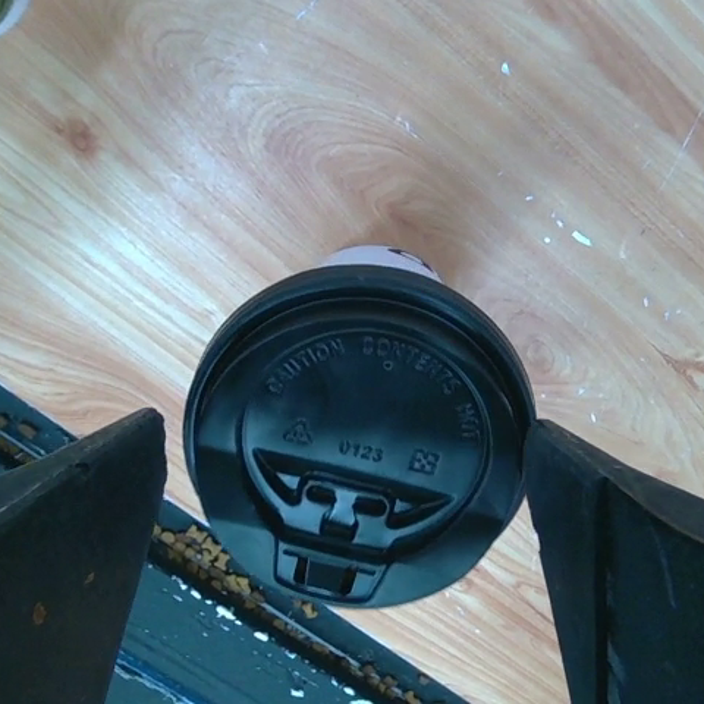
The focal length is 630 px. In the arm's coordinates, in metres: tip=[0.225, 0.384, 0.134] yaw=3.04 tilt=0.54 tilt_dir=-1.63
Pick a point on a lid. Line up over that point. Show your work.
Lid: at (358, 414)
Going straight down, the gripper lands at: (342, 424)
Offset right in the picture ≈ 0.004 m
Offset up in the picture ≈ 0.004 m
Picture right, in the arm's axes = (cos(yaw), sin(yaw)) = (cos(3.04), sin(3.04)) = (-0.995, 0.101)
Picture up, in the arm's axes = (-sin(yaw), cos(yaw)) = (-0.101, -0.995)
Move = offset right × picture right + offset up × picture up = 0.004 × (-0.995, 0.101) + 0.004 × (-0.101, -0.995) = (-0.004, -0.004) m
New position = tip + move = (0.225, 0.384) + (-0.004, -0.004) = (0.221, 0.380) m
Distance to move = √((-0.004)² + (-0.004)²) = 0.006 m
Already lined up (within 0.02 m)? 0.006 < 0.02, so yes
